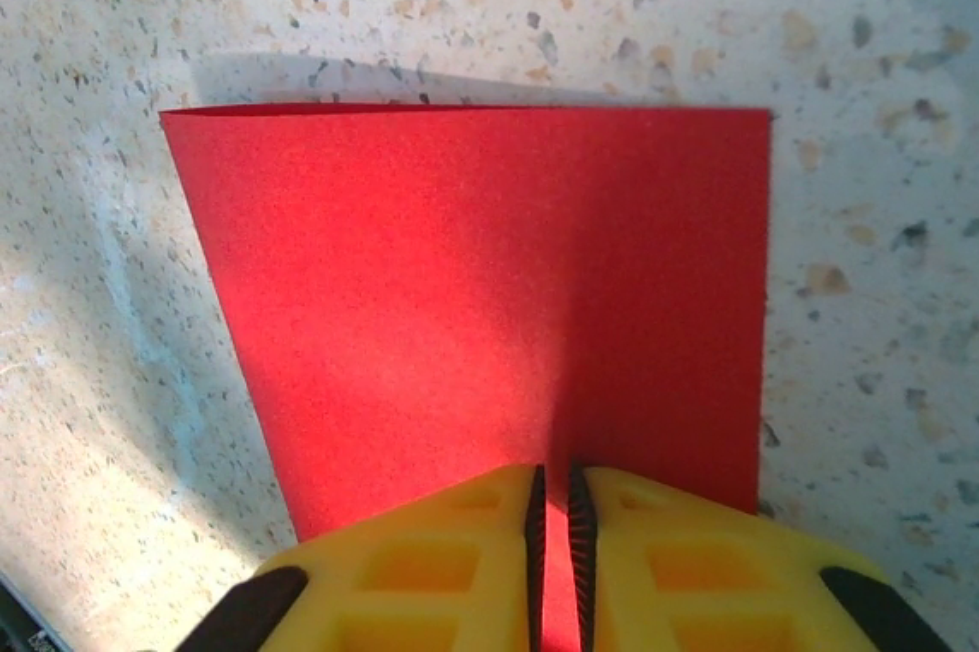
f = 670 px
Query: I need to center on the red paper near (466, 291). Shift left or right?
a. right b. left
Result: b
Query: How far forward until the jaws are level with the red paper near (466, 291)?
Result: 1.0 centimeters
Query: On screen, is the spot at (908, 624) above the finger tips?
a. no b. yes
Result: a
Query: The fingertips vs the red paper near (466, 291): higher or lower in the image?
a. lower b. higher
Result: a
